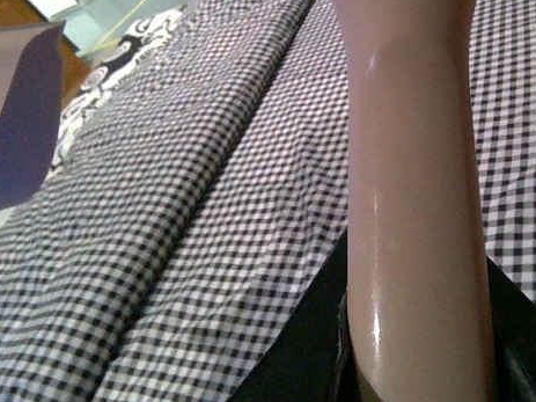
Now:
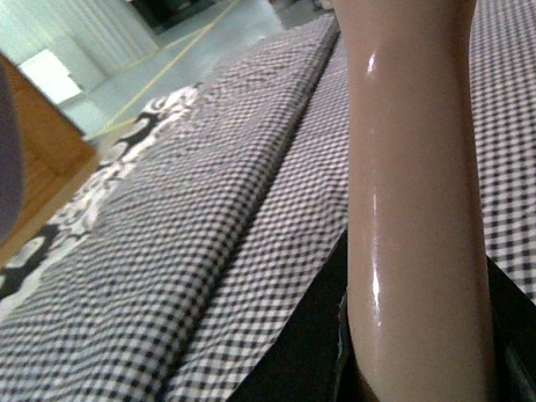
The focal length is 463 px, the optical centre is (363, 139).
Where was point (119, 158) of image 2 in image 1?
[99, 84]
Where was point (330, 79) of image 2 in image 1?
[319, 12]
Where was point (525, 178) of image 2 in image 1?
[510, 149]
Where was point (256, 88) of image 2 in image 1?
[239, 18]
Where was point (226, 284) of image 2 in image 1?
[190, 235]
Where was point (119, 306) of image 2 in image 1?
[79, 253]
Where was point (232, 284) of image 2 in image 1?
[197, 235]
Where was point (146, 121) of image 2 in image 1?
[128, 44]
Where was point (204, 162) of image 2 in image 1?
[177, 100]
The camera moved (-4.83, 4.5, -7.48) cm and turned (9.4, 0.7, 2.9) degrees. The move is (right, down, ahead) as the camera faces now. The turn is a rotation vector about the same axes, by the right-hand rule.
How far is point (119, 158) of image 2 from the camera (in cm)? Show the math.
In image 1: (99, 84)
Lens distortion: small
Corrected for the turn = (99, 84) rotated by (-9.4, -0.7, -2.9) degrees = (92, 174)
Disparity in x = 92 - 119 = -27 px
Pixels from centre = 92 - 363 = -271 px
Depth = (focal length * move right - pixels from centre * move ahead) / disparity = (463 * (-4.83) - (-271) * (-7.48)) / (-27) = (-2236.29 - 2027.08) / (-27) = -4263.37 / (-27) = 157.9 cm
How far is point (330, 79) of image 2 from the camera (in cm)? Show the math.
In image 1: (319, 12)
Lens distortion: small
Corrected for the turn = (319, 12) rotated by (-9.4, -0.7, -2.9) degrees = (310, 93)
Disparity in x = 310 - 330 = -20 px
Pixels from centre = 310 - 363 = -53 px
Depth = (focal length * move right - pixels from centre * move ahead) / disparity = (463 * (-4.83) - (-53) * (-7.48)) / (-20) = (-2236.29 - 396.44) / (-20) = -2632.73 / (-20) = 131.6 cm
